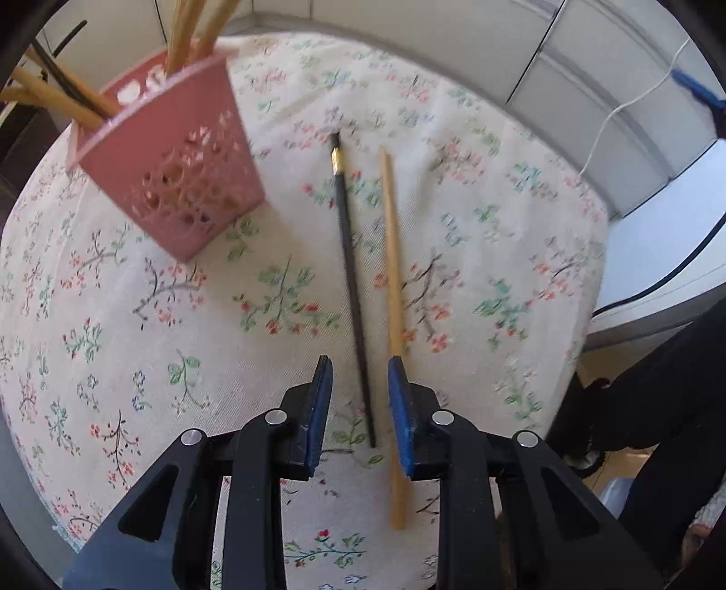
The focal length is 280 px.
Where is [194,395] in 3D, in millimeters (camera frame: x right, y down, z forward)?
(-83, 48, 114)

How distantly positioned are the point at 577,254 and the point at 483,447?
0.601 feet

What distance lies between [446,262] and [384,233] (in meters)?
0.038

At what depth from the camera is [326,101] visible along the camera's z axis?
7.25 inches

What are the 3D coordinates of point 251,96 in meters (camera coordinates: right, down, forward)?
(-0.097, -0.173, 0.181)

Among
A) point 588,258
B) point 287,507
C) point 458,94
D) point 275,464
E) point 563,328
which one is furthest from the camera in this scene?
point 458,94

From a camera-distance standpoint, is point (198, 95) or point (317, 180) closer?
point (198, 95)

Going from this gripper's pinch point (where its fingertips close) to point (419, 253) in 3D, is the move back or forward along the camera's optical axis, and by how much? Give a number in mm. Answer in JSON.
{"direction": "forward", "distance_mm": 21}

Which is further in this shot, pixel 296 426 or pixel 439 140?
pixel 439 140

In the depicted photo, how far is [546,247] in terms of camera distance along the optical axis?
0.167 metres

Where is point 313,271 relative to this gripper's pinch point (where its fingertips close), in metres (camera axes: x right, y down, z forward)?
(-0.025, -0.048, 0.011)

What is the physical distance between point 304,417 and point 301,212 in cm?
11.2

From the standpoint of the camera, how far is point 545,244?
16.7 cm

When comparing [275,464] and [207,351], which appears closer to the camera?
[275,464]

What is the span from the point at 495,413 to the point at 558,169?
0.757 feet

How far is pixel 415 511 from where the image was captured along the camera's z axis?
0.109m

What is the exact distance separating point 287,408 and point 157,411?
89 millimetres

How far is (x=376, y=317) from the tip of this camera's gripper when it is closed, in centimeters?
2.7

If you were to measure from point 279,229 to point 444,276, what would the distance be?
0.309 feet

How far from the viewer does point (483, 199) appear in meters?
0.172

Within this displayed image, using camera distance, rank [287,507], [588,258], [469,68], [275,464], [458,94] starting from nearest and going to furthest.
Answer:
[275,464] → [287,507] → [588,258] → [458,94] → [469,68]

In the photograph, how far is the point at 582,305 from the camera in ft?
0.510

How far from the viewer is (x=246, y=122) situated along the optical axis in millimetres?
170

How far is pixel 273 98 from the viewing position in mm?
181

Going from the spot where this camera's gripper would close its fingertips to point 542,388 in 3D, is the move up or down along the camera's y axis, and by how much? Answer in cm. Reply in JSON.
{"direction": "down", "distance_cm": 1.9}

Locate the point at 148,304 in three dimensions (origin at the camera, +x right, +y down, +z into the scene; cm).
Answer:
(-12.1, 0.4, 12.3)

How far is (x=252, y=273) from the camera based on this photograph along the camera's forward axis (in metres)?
0.137
